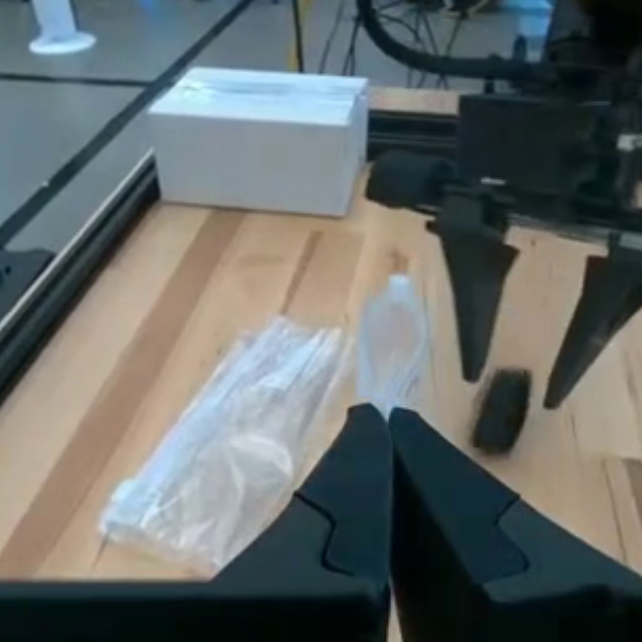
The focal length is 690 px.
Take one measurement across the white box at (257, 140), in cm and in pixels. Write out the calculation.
Physical span ≈ 11.5 cm
Edges: (253, 208), (262, 73)
Span in the image = √((262 - 253)² + (208 - 73)²) = 135 px
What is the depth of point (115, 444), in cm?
37.4
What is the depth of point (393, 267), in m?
0.501
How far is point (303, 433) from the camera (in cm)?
37.7
